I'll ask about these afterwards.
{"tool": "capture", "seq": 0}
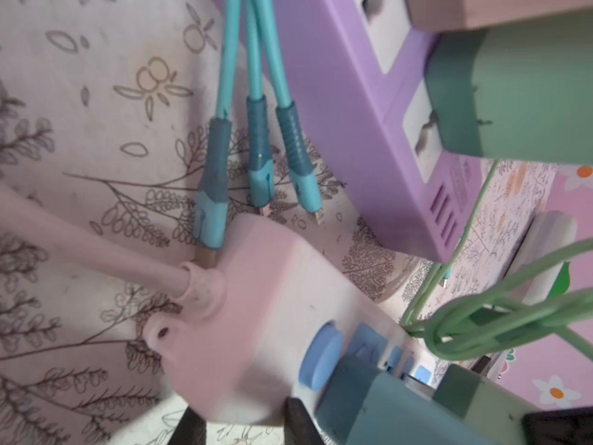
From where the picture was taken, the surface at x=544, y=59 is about 8.6 cm away.
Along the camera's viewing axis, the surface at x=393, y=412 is 9.6 cm out.
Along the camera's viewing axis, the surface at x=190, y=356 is 7.5 cm out.
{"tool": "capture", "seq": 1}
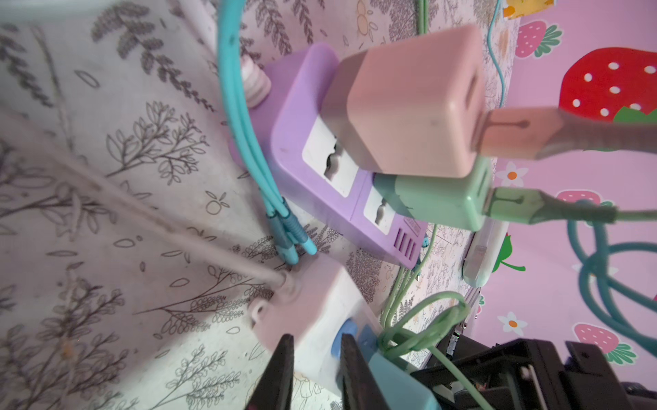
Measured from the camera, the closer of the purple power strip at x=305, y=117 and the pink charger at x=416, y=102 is the pink charger.
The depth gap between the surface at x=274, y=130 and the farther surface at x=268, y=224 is 4.1 cm.
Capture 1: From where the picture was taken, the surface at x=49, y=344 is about 6.9 cm away.
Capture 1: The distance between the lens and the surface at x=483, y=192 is 10.3 cm.
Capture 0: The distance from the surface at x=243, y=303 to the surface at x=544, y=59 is 9.1 cm.
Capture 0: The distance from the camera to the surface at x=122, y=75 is 6.7 cm.
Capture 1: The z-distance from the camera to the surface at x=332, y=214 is 11.4 cm.
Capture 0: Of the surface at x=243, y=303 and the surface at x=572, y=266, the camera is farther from the surface at x=572, y=266.
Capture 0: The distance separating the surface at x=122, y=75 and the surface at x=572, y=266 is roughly 77.1 cm.
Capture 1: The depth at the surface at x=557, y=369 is 13.3 cm.
